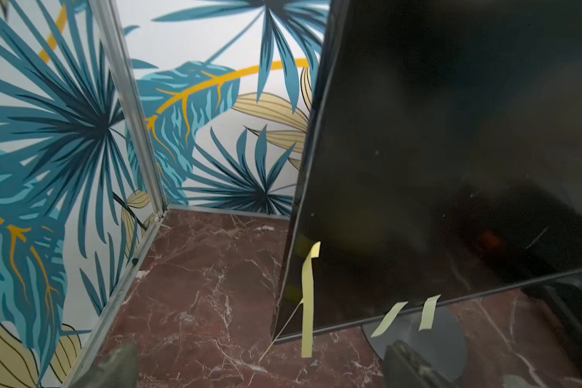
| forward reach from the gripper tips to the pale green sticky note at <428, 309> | 0.199 m |
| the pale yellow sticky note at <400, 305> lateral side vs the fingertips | Right |
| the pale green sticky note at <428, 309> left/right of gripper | Right |
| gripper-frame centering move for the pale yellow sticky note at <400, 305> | Right by 0.183 m, down by 0.172 m |
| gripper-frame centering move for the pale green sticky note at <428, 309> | Right by 0.237 m, down by 0.198 m |
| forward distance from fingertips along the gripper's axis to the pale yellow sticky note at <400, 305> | 0.183 m |
